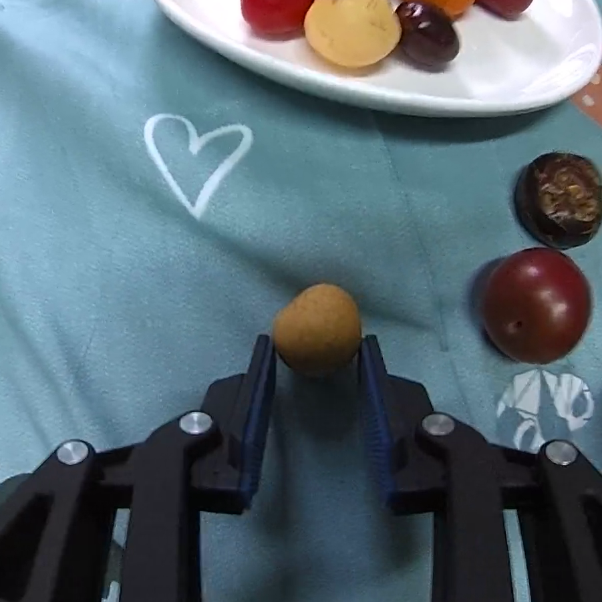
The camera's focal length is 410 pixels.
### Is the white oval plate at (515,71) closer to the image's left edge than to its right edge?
No

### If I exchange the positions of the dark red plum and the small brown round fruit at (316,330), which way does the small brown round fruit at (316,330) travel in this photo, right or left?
Right

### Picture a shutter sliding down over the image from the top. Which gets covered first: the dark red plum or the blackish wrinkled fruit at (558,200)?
The blackish wrinkled fruit

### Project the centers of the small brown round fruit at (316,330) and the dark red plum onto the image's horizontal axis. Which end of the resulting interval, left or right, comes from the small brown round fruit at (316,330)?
Left

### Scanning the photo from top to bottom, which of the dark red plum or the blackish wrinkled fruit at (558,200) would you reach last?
The dark red plum

